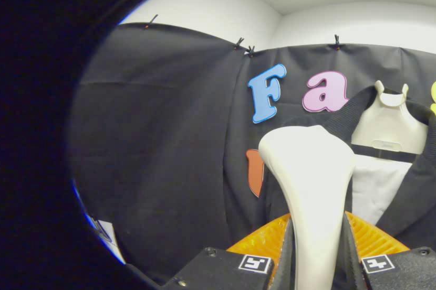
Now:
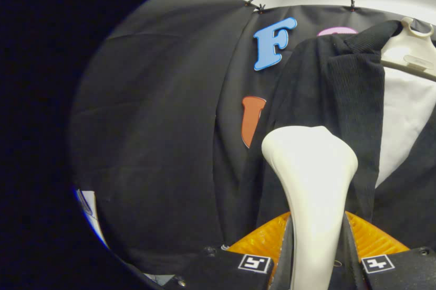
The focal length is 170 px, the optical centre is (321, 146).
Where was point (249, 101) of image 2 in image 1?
[252, 154]
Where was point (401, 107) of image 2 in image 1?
[366, 194]
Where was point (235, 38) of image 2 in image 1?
[230, 87]
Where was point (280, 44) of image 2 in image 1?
[274, 96]
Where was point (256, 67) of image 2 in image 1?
[255, 120]
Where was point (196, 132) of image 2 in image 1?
[206, 182]
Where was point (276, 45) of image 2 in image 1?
[270, 97]
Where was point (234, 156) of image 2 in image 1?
[243, 202]
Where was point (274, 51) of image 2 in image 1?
[269, 103]
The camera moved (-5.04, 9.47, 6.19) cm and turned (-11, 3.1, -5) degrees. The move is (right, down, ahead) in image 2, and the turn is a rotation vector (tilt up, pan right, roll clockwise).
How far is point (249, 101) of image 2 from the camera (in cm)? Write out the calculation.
Match in image 1: (252, 154)
Lens distortion: too large to triangulate
Estimated depth ≈ 72.6 cm
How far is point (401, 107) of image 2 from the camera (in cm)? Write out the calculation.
Match in image 1: (366, 194)
Lens distortion: too large to triangulate
Estimated depth ≈ 18.9 cm
